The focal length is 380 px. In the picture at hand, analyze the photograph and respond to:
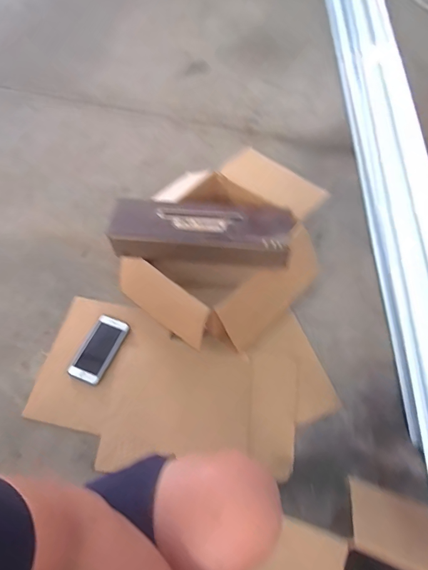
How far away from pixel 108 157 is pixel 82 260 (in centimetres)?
39.3

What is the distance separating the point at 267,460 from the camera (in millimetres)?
726

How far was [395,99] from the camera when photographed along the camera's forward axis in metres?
1.08

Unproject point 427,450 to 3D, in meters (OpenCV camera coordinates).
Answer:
(0.324, 0.252, 0.575)

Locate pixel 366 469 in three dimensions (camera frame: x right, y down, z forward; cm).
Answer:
(29.8, 35.9, 73.8)

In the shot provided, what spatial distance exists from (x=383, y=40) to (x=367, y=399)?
1098 millimetres

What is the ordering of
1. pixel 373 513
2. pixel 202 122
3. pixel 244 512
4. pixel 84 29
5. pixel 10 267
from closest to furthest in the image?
pixel 244 512
pixel 373 513
pixel 10 267
pixel 202 122
pixel 84 29

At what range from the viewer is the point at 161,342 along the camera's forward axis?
87.9 centimetres

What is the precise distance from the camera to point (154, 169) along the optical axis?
1229mm

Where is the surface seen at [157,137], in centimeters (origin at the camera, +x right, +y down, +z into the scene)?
(-18.7, -49.5, 126.7)

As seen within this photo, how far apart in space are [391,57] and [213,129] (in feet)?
1.91

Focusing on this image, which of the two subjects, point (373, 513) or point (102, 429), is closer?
point (373, 513)

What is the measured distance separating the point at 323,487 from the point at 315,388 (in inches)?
7.39

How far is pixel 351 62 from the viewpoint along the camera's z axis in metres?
1.25

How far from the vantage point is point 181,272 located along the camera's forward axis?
854 mm

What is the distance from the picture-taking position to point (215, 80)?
1391mm

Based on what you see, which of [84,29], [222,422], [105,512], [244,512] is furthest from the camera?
[84,29]

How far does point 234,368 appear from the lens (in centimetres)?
83.2

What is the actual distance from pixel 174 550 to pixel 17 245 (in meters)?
0.94

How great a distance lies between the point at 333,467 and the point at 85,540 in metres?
0.58

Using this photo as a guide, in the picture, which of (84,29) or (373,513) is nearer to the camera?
(373,513)

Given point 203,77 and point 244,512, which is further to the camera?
point 203,77

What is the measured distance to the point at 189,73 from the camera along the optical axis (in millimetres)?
1403
